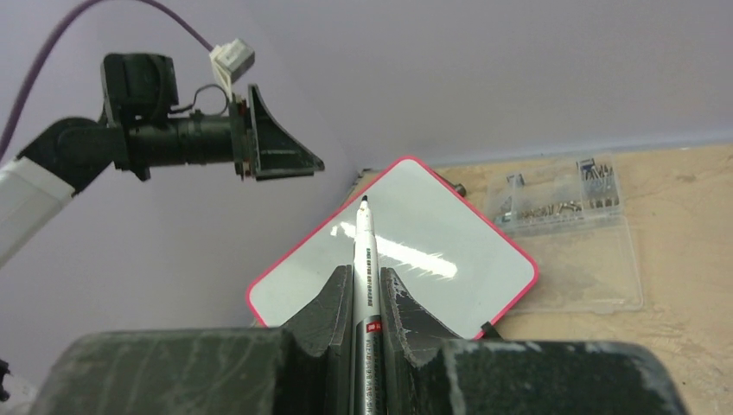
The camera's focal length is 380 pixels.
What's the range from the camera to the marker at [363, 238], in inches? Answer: Roughly 6.2 inches.
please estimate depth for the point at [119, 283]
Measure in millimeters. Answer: That's 684 millimeters.
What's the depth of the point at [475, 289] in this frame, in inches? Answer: It's 20.4 inches away.
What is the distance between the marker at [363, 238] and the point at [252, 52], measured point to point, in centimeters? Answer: It's about 37.5 centimeters.
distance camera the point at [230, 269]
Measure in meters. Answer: The camera is 0.837 meters from the point at [230, 269].
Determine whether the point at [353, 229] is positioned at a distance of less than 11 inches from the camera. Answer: nope
